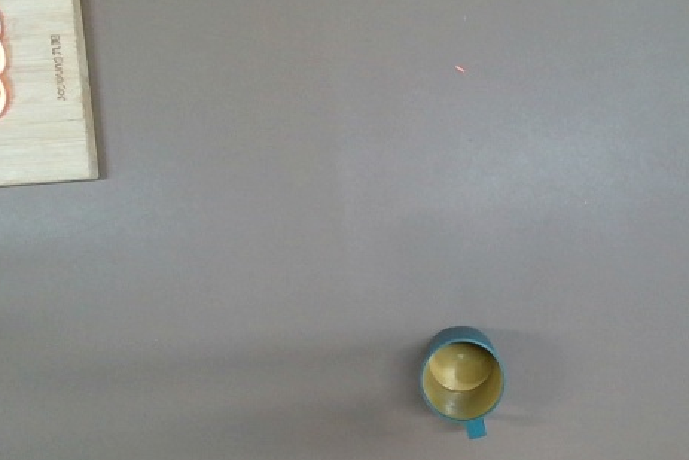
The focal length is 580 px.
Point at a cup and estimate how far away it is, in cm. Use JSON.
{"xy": [463, 374], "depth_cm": 64.5}
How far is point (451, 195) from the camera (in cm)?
63.0
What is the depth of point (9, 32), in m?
0.626
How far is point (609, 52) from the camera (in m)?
0.603
